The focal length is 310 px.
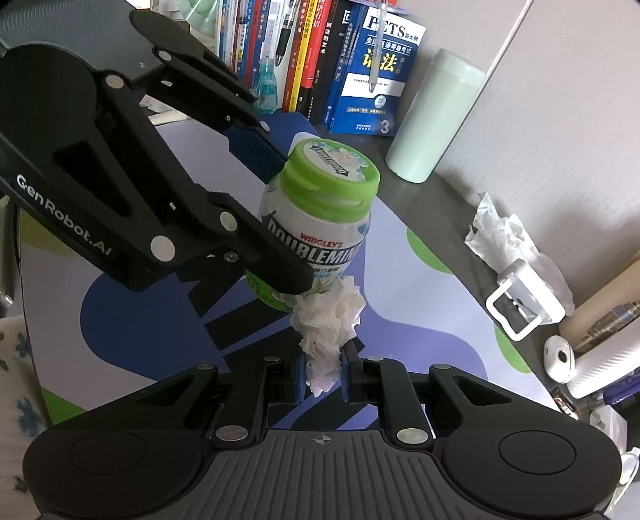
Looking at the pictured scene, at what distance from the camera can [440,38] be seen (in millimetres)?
306

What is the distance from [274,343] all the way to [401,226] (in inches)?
7.09

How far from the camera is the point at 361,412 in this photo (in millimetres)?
177

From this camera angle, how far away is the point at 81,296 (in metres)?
0.17

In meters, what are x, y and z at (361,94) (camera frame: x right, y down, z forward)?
(0.053, -0.219, 0.358)

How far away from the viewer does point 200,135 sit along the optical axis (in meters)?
0.31

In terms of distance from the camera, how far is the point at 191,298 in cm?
19.4

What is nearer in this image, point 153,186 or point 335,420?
point 153,186

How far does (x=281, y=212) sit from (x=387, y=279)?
0.16 metres

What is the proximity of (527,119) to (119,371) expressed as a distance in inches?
18.08

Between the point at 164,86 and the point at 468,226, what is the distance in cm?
35.0

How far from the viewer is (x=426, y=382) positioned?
0.286 ft

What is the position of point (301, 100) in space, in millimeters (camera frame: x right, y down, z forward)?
(-25, -209, 359)

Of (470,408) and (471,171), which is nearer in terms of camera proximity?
(470,408)

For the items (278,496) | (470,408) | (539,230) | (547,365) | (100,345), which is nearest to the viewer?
(278,496)

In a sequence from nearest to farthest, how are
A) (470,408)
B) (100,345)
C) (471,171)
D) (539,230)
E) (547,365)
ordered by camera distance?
(470,408)
(100,345)
(547,365)
(539,230)
(471,171)

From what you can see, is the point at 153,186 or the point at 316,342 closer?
the point at 153,186

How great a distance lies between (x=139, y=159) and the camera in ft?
0.24

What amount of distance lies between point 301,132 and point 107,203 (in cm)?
31.1

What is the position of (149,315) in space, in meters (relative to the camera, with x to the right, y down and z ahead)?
(-0.113, 0.035, 0.177)

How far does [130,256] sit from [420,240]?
27.6 cm

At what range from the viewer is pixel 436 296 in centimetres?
25.6

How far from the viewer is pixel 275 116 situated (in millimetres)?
355
